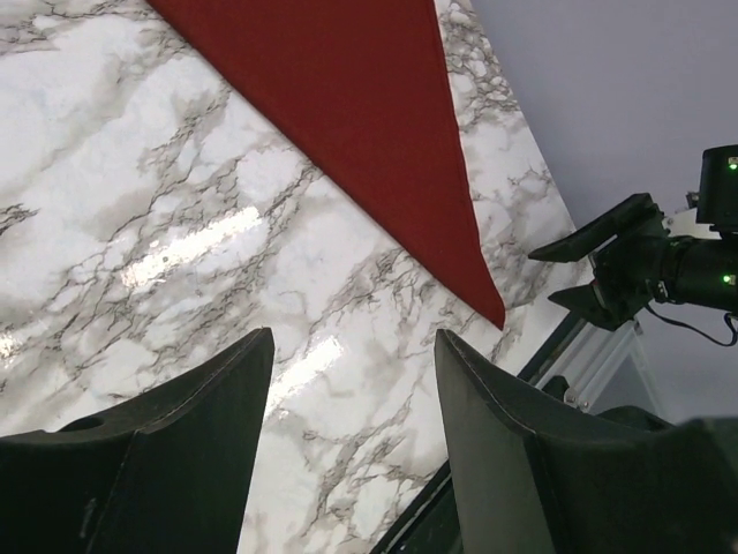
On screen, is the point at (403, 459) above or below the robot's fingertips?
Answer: below
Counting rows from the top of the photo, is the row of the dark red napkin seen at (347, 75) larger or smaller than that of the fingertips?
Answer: smaller
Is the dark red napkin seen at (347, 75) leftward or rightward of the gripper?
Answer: left
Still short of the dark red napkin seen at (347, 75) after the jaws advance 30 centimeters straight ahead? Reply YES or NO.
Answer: YES
